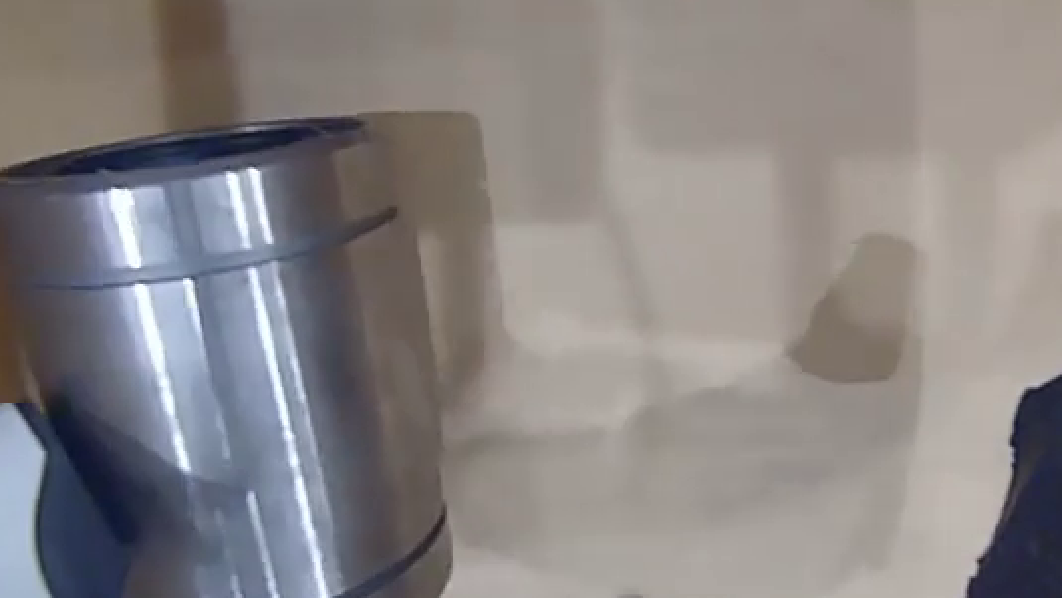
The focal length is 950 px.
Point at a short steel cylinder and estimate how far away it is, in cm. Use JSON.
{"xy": [217, 408], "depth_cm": 10.4}
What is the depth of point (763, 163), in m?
0.148
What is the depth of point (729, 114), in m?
0.145
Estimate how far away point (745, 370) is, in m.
0.159
